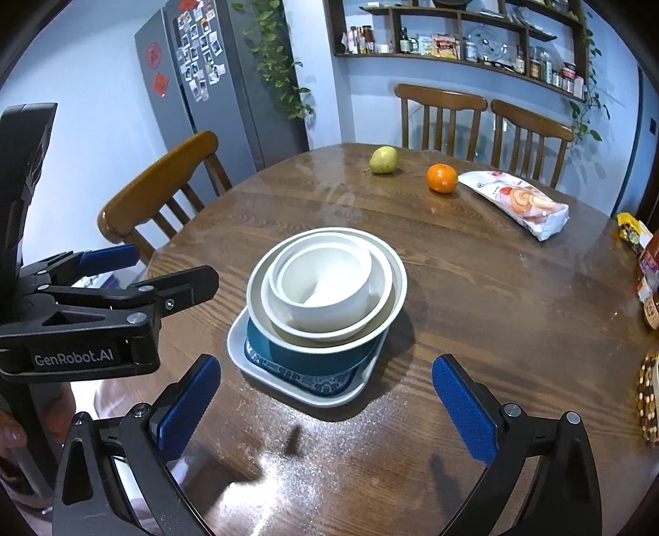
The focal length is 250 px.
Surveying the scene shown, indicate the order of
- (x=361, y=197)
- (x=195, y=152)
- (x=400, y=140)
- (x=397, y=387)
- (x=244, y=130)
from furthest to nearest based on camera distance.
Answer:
(x=400, y=140)
(x=244, y=130)
(x=195, y=152)
(x=361, y=197)
(x=397, y=387)

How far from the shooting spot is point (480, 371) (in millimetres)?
209

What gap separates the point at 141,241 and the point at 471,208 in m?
0.620

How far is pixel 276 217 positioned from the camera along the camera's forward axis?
0.426m

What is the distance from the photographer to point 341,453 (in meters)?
0.182

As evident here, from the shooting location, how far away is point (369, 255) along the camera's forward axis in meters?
0.212

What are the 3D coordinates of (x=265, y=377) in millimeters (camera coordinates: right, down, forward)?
(-57, 89, 220)

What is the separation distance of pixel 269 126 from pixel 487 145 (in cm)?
115.6

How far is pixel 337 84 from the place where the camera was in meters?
1.067

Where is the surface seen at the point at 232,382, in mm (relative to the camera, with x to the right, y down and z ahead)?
(-98, 104, 237)

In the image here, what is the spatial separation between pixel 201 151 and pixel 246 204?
0.280 meters

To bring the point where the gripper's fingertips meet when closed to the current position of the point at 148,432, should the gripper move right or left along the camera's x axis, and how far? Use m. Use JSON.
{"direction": "left", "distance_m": 0.058}

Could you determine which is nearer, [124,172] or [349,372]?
[349,372]

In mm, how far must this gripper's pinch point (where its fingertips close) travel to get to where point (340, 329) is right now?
64

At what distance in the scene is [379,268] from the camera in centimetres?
21.6

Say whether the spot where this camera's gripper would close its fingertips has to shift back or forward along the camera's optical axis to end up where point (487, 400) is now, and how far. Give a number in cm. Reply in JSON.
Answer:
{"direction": "back", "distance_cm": 5.8}

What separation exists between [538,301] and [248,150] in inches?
50.50

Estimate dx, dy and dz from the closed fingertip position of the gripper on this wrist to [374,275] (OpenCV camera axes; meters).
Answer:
(0.039, -0.042, 0.083)

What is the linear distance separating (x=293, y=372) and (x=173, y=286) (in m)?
0.135

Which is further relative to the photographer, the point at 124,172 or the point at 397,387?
the point at 124,172

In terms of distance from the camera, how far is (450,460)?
16.0 centimetres

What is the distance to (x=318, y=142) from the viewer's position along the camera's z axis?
138.0cm

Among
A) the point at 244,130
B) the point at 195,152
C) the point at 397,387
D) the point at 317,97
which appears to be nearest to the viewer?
the point at 397,387

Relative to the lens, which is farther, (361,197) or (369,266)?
(361,197)

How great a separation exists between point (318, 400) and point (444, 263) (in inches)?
9.10

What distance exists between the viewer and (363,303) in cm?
19.3

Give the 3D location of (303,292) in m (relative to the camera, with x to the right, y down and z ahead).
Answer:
(-0.022, 0.010, 0.240)
